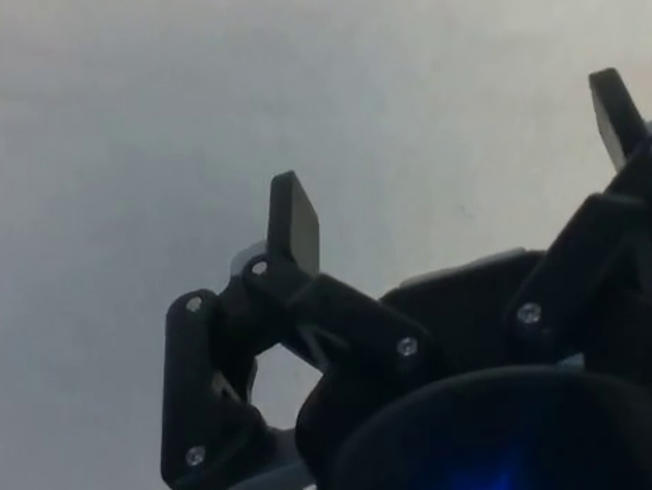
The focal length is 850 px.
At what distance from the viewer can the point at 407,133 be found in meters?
0.402

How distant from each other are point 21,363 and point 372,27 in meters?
0.261

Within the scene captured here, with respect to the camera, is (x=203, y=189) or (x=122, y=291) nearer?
(x=203, y=189)

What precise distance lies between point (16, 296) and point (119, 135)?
0.110 metres

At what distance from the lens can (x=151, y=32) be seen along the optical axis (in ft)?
1.229

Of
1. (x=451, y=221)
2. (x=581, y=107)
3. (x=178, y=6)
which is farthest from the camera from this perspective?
(x=451, y=221)

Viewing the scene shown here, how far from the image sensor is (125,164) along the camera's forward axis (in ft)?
1.335

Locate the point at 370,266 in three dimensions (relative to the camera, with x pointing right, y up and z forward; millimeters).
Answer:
(23, -11, 441)

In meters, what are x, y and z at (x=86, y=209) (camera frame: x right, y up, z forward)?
(-0.117, 0.017, 0.419)

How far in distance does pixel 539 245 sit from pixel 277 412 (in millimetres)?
177

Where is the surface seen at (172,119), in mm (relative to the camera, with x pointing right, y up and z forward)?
(-71, 58, 396)

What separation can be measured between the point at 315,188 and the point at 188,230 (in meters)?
0.068

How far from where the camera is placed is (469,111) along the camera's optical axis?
39.7 cm

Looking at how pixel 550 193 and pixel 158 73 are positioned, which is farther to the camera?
pixel 550 193

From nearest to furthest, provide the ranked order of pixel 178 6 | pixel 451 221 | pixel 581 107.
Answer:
pixel 178 6 < pixel 581 107 < pixel 451 221

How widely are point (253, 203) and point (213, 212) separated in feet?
0.068

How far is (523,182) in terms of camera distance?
41.7 centimetres

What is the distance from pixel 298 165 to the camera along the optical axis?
0.409 metres

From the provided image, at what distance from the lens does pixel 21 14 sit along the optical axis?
36.9 cm

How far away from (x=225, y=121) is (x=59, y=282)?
12.6 centimetres

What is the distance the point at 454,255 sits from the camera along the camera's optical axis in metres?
0.438

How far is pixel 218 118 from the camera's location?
0.396 m

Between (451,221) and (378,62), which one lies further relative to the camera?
(451,221)
